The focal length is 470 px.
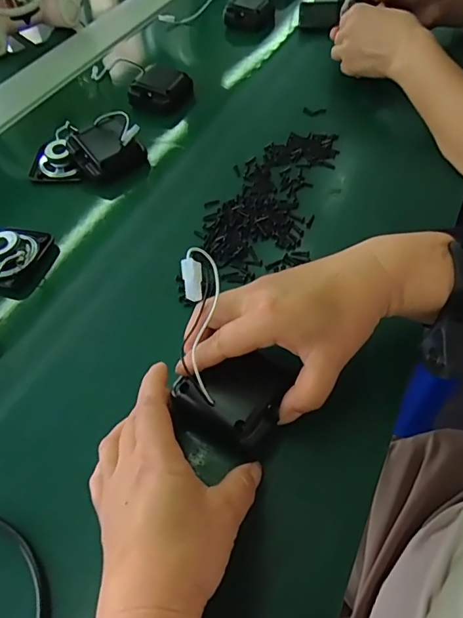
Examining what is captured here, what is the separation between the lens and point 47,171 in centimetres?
53.2

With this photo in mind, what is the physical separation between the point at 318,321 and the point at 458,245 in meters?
0.101

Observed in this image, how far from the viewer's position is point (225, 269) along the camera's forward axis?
1.374 feet

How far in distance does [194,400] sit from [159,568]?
0.377ft

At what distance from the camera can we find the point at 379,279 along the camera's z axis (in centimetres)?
28.5

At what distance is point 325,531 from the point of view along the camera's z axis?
0.292m

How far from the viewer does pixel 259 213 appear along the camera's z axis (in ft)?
1.492

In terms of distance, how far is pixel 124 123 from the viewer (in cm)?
51.4

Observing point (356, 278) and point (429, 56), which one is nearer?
point (356, 278)

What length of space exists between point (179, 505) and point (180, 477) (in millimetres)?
15

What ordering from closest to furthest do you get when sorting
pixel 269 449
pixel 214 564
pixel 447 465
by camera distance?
1. pixel 214 564
2. pixel 269 449
3. pixel 447 465

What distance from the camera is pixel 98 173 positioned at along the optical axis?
1.673ft

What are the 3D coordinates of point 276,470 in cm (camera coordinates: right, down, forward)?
(2.9, 10.3, 30.2)

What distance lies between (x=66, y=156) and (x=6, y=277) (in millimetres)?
172

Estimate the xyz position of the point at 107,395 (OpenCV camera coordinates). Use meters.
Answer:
(-0.098, 0.068, 0.372)

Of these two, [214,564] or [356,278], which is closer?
[214,564]

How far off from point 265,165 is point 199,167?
72 millimetres

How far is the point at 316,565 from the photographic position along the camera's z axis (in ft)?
0.911

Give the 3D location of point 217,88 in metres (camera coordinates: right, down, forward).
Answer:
(-0.031, -0.493, 1.054)

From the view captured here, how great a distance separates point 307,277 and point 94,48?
72.2cm

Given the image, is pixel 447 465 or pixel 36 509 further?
pixel 447 465

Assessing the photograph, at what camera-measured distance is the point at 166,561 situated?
0.214m

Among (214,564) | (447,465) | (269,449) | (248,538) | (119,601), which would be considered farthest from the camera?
(447,465)
